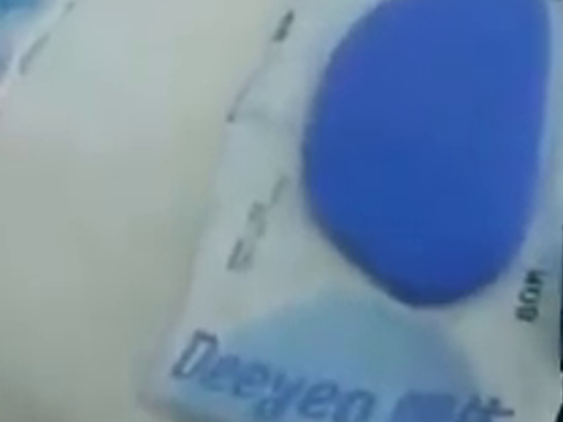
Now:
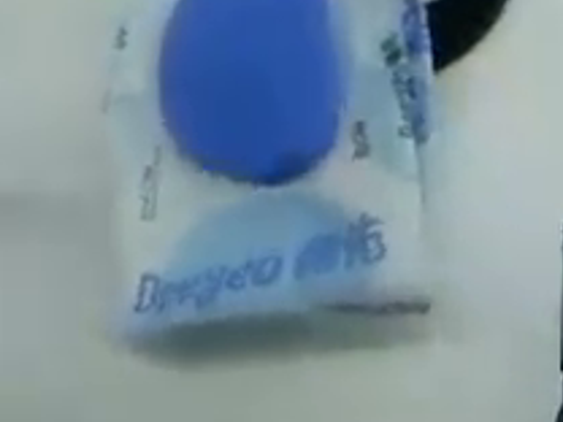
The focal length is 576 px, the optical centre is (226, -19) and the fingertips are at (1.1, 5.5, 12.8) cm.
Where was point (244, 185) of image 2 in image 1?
[369, 284]
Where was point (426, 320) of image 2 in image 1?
out of view
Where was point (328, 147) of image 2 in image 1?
[486, 285]
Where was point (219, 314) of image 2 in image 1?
out of view
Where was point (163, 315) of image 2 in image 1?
[209, 397]
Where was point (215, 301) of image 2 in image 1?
[279, 418]
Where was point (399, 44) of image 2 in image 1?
out of view
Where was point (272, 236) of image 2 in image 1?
[373, 365]
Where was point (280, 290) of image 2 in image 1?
out of view
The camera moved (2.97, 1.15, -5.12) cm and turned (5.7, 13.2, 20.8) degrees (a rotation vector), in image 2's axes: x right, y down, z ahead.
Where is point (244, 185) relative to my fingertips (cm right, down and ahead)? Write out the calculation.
Match in image 1: (369, 284)
Lens distortion: too large to triangulate
Depth ≈ 18.8 cm
Right of the camera ≈ 0.6 cm
Down from the camera ≈ 7.0 cm
From the fingertips = (right, down, depth) - fingertips = (0.6, 7.0, 18.8) - (1.1, 5.5, 12.8) = (-0.5, 1.5, 6.0) cm
Between the fingers? no
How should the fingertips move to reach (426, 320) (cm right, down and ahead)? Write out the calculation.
Match in image 1: out of view, so can't triangulate
Depth ≈ 14.5 cm
Right of the camera ≈ 6.1 cm
Down from the camera ≈ 10.3 cm
From the fingertips = (right, down, depth) - fingertips = (6.1, 10.3, 14.5) - (1.1, 5.5, 12.8) = (5.0, 4.8, 1.7) cm
Between the fingers? no
